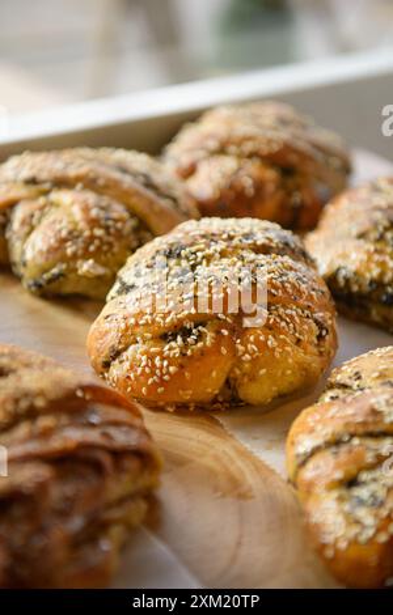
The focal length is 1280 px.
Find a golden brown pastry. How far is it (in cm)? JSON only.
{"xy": [211, 318], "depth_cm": 48.9}
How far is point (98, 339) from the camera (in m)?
0.50
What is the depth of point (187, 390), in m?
0.48
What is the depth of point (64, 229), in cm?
54.9
